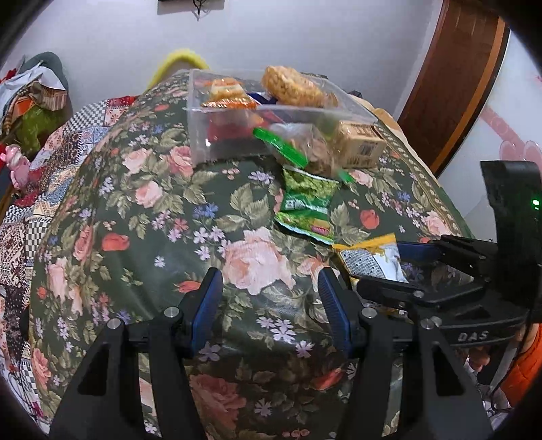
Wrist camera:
Operator: Say the depth of the spot at pixel <324, 211>. Tell me briefly.
Robot: Its depth is about 18 centimeters.
Operator: How much further from the lens than the spot at pixel <236, 317> is the spot at pixel <340, 151>? Tell me briefly.
Robot: 12 centimeters.
Operator: Which is at less depth: the spot at pixel <146, 245> or the spot at pixel <268, 154>? Tell me briefly.
Robot: The spot at pixel <146, 245>, it seems.
